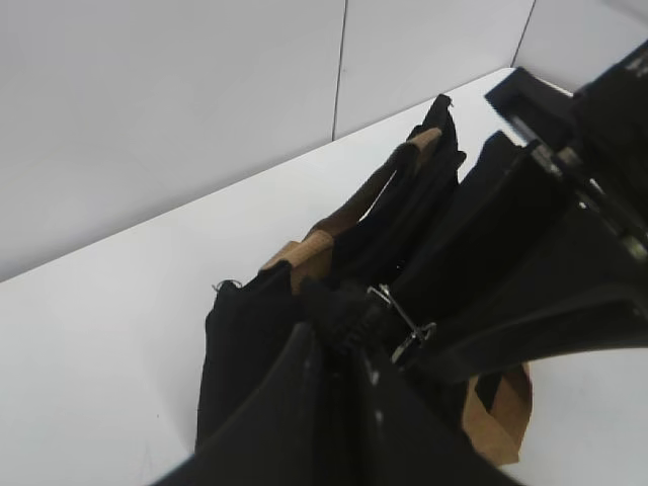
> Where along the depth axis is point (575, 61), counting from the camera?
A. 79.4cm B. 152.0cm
A
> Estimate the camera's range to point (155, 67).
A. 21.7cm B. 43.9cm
B
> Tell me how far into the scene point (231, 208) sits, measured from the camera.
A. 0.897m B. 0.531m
B
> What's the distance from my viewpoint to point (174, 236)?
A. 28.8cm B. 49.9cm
B
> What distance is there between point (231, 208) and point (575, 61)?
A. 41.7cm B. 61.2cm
B
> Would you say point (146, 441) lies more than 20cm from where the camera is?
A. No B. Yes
B
